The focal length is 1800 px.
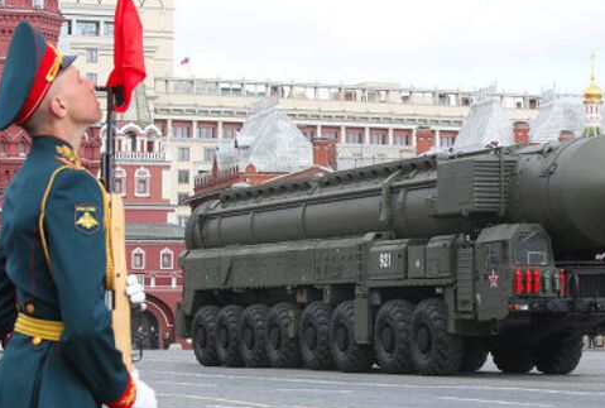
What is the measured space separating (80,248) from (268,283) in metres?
30.5

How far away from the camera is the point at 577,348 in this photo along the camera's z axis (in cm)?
3178

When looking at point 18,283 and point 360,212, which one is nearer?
point 18,283

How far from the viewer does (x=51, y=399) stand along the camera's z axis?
20.8 ft

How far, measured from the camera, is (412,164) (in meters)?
32.5

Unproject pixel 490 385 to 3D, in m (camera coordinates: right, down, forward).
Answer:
(2.71, 2.62, 25.90)

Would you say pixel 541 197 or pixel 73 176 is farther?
pixel 541 197

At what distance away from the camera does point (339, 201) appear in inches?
1372

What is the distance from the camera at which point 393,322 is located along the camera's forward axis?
31365 mm

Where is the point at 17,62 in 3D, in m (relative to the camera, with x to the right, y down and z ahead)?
(-1.08, -0.53, 6.81)

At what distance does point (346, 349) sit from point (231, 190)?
320 inches

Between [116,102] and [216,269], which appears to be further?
[216,269]

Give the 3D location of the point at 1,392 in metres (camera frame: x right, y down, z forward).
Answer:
(-1.08, 0.68, 6.50)

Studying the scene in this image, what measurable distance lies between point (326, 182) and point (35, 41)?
28816 millimetres

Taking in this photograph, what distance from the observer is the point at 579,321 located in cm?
2977

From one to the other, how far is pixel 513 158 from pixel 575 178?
170 cm

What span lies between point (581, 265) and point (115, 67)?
76.2 ft

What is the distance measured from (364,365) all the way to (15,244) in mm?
26573

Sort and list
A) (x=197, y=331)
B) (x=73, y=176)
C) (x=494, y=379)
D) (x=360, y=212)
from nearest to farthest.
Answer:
1. (x=73, y=176)
2. (x=494, y=379)
3. (x=360, y=212)
4. (x=197, y=331)

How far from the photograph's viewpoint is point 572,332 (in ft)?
101

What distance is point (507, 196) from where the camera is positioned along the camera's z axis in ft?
97.0

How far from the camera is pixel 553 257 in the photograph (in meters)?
29.8

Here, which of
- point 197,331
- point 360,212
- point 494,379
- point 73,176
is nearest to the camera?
point 73,176
